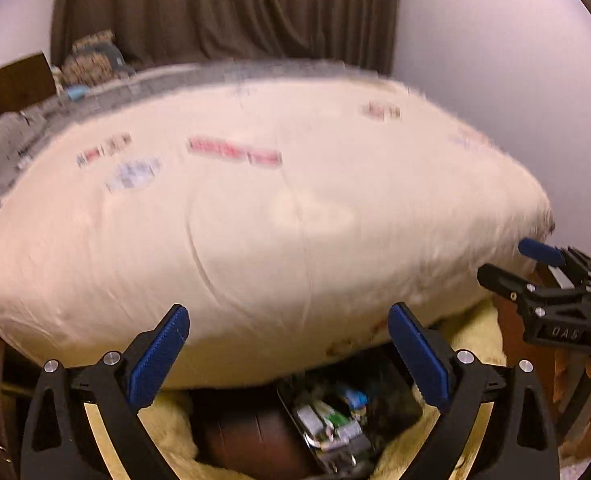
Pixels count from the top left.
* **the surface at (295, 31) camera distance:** 119 cm
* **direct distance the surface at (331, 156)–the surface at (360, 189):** 8 cm
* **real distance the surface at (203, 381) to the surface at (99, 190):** 29 cm
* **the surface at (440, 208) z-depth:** 26 cm
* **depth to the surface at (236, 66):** 89 cm
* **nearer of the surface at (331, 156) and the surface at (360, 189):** The surface at (360, 189)
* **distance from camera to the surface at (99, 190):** 25 cm
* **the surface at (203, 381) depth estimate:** 27 cm
